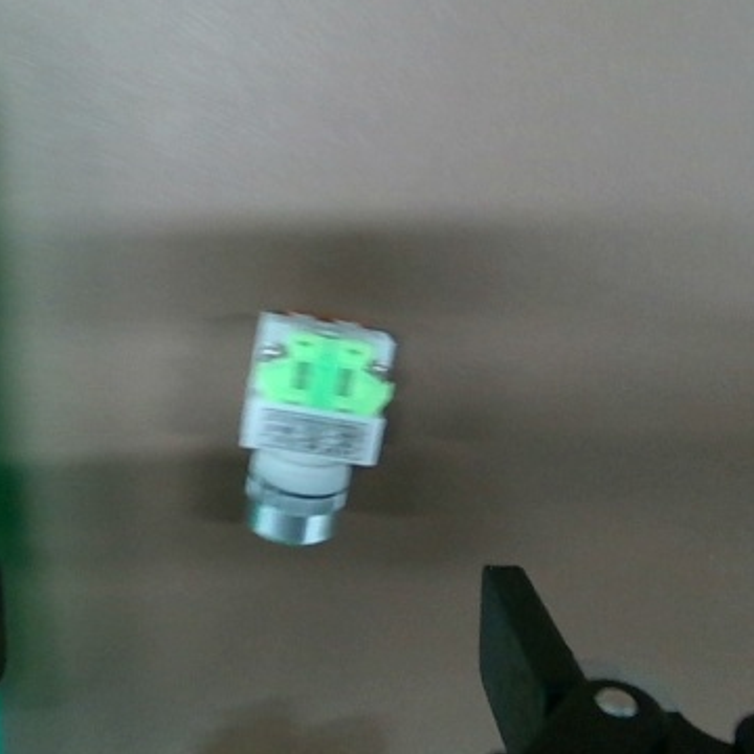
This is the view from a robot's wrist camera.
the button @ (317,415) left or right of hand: right
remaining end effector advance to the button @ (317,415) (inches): 2.5
